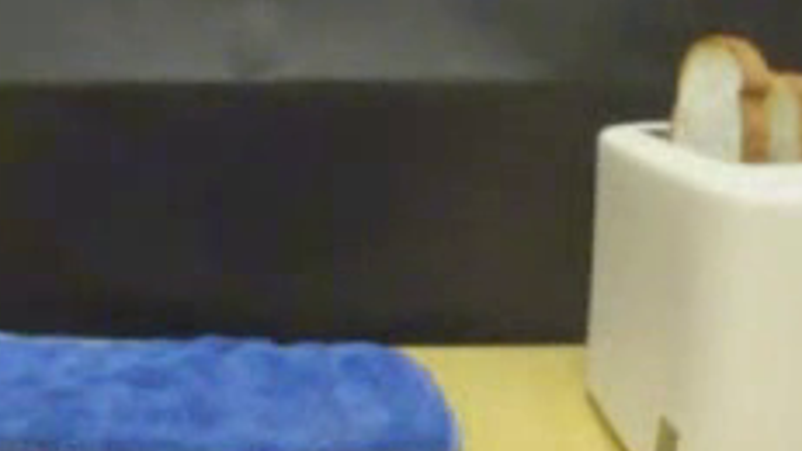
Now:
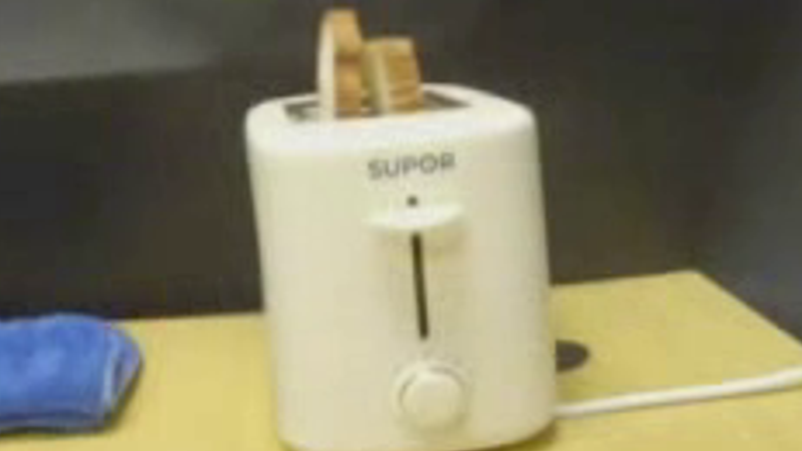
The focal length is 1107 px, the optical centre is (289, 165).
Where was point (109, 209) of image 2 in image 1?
[409, 227]
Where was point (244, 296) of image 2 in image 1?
[557, 330]
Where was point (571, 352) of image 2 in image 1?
out of view
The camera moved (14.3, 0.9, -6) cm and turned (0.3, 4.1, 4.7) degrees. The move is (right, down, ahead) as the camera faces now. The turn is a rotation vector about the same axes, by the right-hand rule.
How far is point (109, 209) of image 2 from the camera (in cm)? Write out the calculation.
Match in image 1: (409, 227)
Lens distortion: small
Without the rotation = (409, 227) rotated by (-0.3, -4.1, -4.7) degrees = (334, 226)
Shift in x = 334 - 109 = 225 px
Pixels from centre = 334 - 289 = 45 px
Depth = (focal length * move right - pixels from centre * move ahead) / shift = (1107 * 14.3 - 45 * (-6)) / 225 = (15830.1 - (-270)) / 225 = 16100.1 / 225 = 71.6 cm
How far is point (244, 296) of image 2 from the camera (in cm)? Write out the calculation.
Match in image 1: (557, 330)
Lens distortion: too large to triangulate
Depth ≈ 73.1 cm
